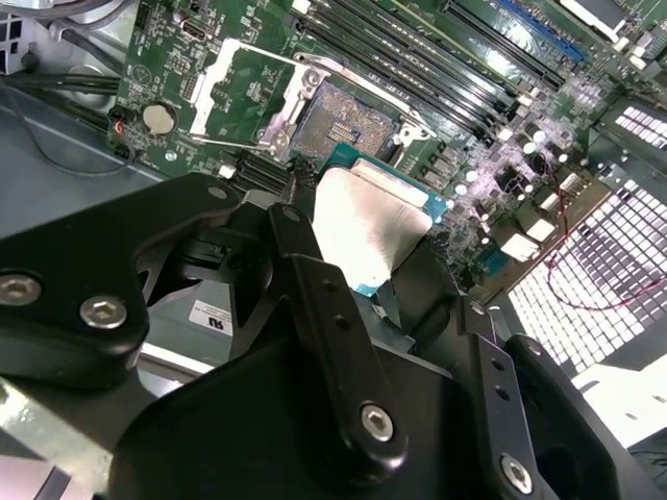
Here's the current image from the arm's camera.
distance camera the thin silvery cpu cover at pixel 245,99
Roughly is fine. Write numbers in words.
two hundred seventy millimetres
What's the depth to point 123,78? Roughly is fine. Write numbers in words.
two hundred sixty-four millimetres
Camera-wise, point 508,223 or point 353,304, which is closer?
point 353,304
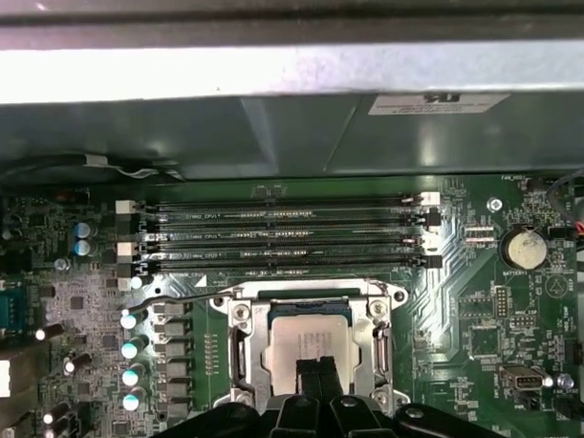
distance camera the silvery cpu cover at pixel 240,339
Roughly is fine. Write numbers in words.
one hundred ninety-three millimetres
What's the depth to point 247,119? Roughly is fine. Write numbers in words.
one hundred six millimetres
Camera-wise, point 243,355 or point 285,149, which is closer?
point 285,149
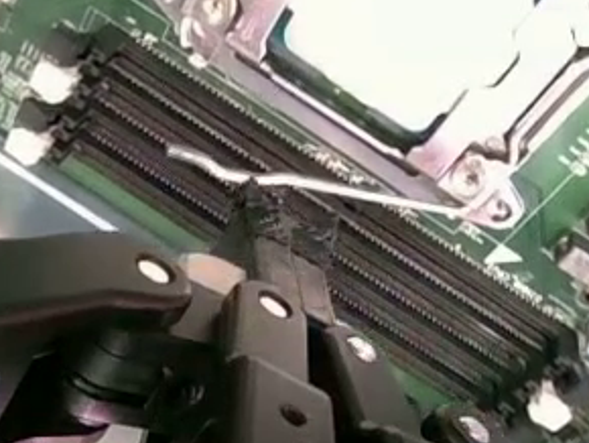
distance camera the cpu cover at pixel 545,53
Roughly is fine. Write numbers in words.
one hundred seventy-four millimetres
What's the depth to the thin silvery locking lever at pixel 372,192? Roughly is fine. Write numbers in words.
two hundred three millimetres
Camera-wise, point 498,358 or point 236,261, which is closer?
point 236,261
